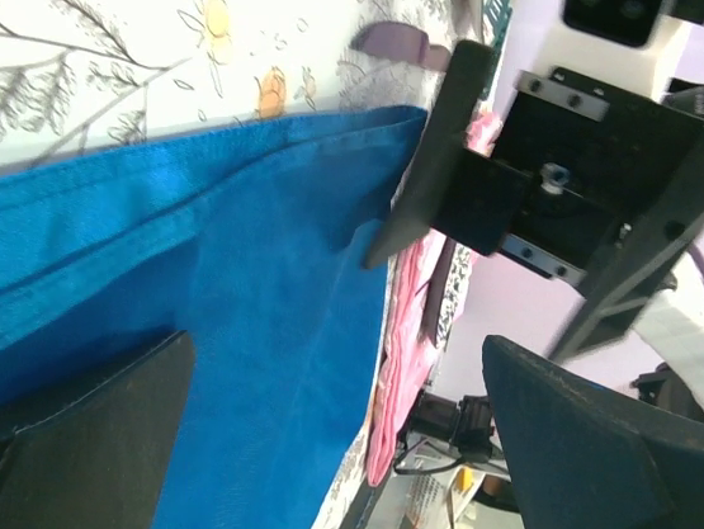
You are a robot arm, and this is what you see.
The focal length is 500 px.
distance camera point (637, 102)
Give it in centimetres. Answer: 21.9 cm
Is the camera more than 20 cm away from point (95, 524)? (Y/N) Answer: N
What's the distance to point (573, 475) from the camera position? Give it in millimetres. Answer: 91 mm
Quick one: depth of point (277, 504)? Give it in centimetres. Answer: 26.4 cm
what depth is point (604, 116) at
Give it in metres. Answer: 0.229 m
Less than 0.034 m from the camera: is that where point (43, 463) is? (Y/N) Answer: N
